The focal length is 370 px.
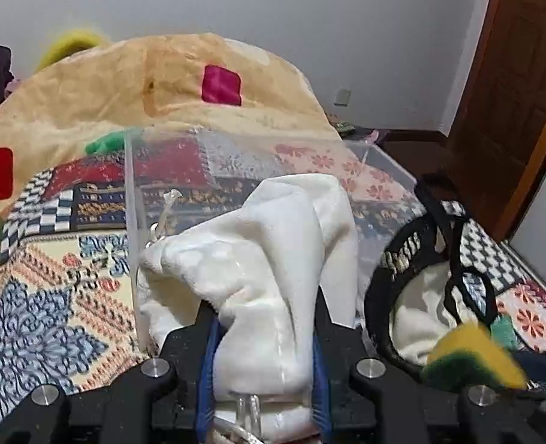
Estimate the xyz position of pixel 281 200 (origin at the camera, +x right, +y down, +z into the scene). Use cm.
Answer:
(0.3, -0.7, 12.9)

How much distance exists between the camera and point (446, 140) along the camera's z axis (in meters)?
2.27

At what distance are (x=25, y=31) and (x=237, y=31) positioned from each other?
900 millimetres

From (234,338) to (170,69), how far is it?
675 mm

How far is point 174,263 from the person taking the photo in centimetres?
11.5

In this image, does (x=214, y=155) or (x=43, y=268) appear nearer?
(x=43, y=268)

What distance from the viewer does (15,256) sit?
0.25 meters

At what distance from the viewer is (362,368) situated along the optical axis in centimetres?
8.1

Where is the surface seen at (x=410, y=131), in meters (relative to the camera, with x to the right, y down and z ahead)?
(0.878, -0.567, 2.188)

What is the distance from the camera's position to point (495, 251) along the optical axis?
16.01 inches

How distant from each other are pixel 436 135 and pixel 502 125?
0.54 metres

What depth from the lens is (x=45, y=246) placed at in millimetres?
263

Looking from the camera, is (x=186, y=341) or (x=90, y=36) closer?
(x=186, y=341)

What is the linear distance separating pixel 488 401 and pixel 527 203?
1462 millimetres

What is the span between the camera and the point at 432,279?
23.1 centimetres

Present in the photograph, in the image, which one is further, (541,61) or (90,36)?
(541,61)

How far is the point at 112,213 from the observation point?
320 millimetres

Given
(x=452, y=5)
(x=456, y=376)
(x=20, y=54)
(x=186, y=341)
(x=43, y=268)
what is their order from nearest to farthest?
(x=186, y=341) < (x=456, y=376) < (x=43, y=268) < (x=20, y=54) < (x=452, y=5)

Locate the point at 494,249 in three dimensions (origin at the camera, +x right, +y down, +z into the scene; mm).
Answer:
(281, 38, 408)

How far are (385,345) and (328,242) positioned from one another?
0.369ft

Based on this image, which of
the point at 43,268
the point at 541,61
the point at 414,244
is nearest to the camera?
the point at 414,244

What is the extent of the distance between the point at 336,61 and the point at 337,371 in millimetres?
1841

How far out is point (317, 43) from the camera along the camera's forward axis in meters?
1.60
